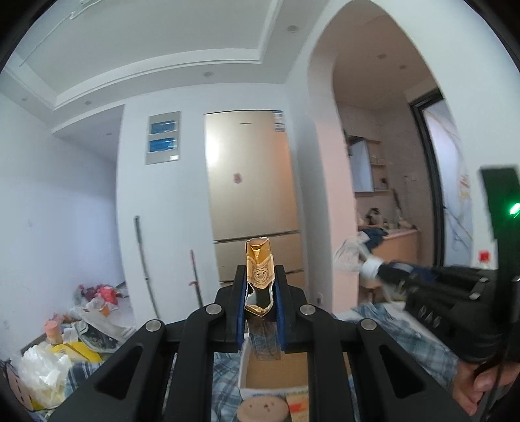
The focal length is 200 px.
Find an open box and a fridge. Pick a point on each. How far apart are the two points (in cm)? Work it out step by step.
Open box: pixel (276, 373), depth ≈ 32.5 cm
Fridge: pixel (253, 201), depth ≈ 115.7 cm
Gap in the image plane ≈ 43.0 cm
Depth gap = 115.7 − 32.5 = 83.2 cm
Distance = √(gap in the image plane² + depth gap²) = √(43.0² + 83.2²) = 93.7 cm
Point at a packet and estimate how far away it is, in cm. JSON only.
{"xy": [259, 273], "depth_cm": 10.0}
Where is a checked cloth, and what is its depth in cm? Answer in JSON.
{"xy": [406, 338], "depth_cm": 29.0}
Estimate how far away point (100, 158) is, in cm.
251.8
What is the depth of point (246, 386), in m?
0.29
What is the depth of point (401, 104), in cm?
152.1
